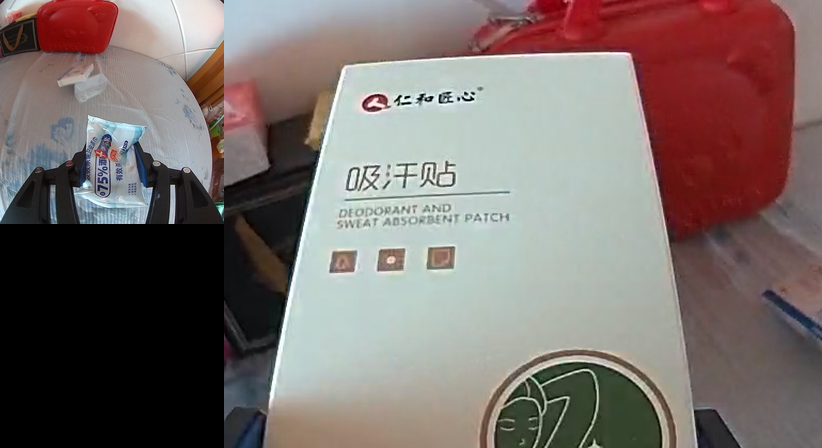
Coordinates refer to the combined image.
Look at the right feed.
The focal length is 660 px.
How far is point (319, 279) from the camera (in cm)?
12.9
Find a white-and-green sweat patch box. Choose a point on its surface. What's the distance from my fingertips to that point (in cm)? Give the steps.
Where the fingertips would meet: at (476, 412), depth ≈ 13.1 cm
White-and-green sweat patch box: at (480, 347), depth ≈ 11.7 cm
Forward = object depth − fingertip depth = 11.7 − 13.1 = -1.4 cm
Right of the fingertips ≈ 0.1 cm
Down from the fingertips ≈ -1.6 cm
Straight-line distance = √(forward² + right² + down²) = √((-1.4)² + 0.1² + (-1.6)²) = 2.1 cm
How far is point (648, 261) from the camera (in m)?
0.126
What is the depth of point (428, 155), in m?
0.145
